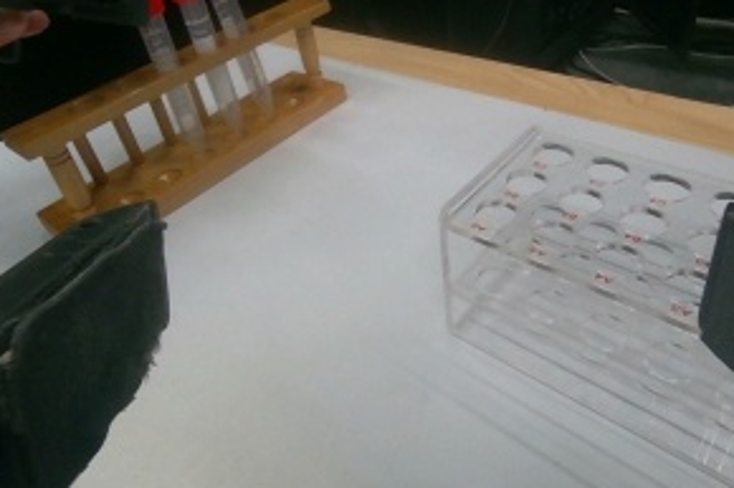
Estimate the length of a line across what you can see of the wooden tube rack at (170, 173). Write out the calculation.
Actual size ≈ 8.2 cm
Edge pixels: (167, 75), (216, 183)
Apparent size = √((216 - 167)² + (183 - 75)²) = 119 px
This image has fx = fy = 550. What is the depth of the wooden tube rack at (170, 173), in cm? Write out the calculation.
Depth = focal length · actual size / apparent size = 550 · 8.2 / 119 = 37.9 cm
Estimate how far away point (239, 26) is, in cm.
38.3
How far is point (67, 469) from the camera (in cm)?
6.4
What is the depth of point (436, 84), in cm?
47.2
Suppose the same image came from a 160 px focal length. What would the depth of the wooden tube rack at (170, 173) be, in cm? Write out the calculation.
Depth = focal length · actual size / apparent size = 160 · 8.2 / 119 = 11.0 cm
